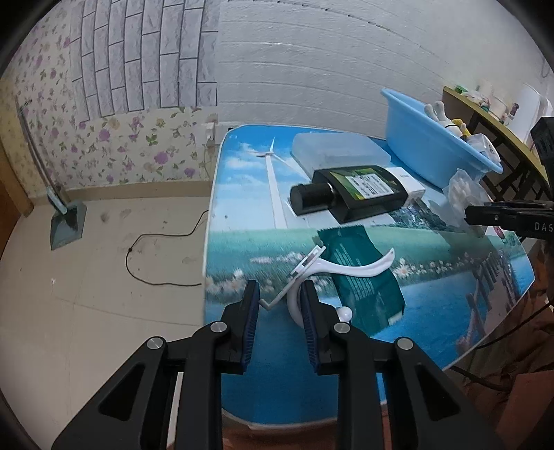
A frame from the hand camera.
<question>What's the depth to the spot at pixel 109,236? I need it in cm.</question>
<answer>73.9</answer>
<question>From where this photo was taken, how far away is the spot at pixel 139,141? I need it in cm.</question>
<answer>68.2</answer>
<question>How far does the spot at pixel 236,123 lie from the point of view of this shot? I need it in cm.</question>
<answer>69.2</answer>
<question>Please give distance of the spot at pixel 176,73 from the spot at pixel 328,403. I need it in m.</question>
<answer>0.840</answer>
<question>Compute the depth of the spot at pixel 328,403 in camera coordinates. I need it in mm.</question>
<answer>90</answer>
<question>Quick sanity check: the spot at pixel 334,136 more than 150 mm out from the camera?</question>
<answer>yes</answer>
